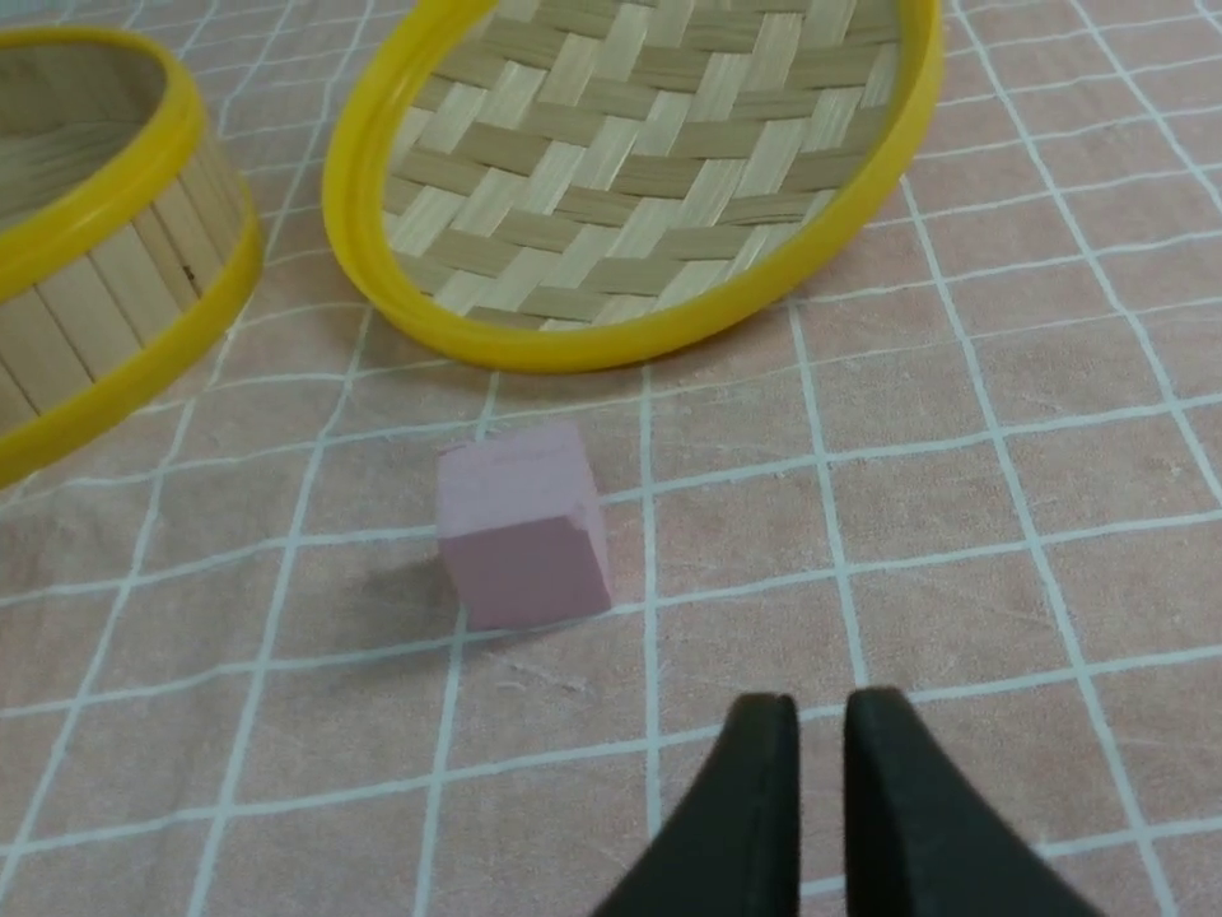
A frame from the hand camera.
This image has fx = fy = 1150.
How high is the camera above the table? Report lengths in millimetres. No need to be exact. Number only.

210

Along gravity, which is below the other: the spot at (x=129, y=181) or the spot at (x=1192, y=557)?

spot at (x=1192, y=557)

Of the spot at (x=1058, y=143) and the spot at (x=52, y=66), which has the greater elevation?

spot at (x=52, y=66)

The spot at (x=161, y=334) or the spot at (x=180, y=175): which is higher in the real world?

spot at (x=180, y=175)

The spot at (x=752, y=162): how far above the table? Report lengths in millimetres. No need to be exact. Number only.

23

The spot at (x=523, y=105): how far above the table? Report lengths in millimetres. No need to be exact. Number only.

27

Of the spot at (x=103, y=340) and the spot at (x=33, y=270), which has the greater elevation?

spot at (x=33, y=270)

